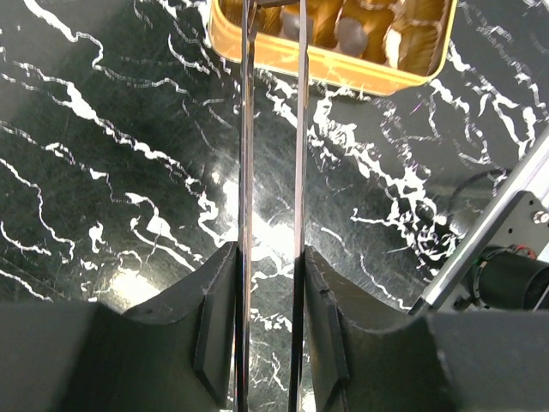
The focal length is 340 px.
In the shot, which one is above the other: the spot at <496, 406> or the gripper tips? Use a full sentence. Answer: The gripper tips appear above the spot at <496, 406> in the shot.
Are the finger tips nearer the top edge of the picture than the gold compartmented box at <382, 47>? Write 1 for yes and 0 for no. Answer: 0.
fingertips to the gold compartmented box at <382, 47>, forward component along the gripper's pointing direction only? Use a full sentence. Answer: Along the gripper's pointing direction, the gold compartmented box at <382, 47> lies ahead of the fingertips by 0.196 metres.
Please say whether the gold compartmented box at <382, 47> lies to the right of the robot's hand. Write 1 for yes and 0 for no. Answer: 1
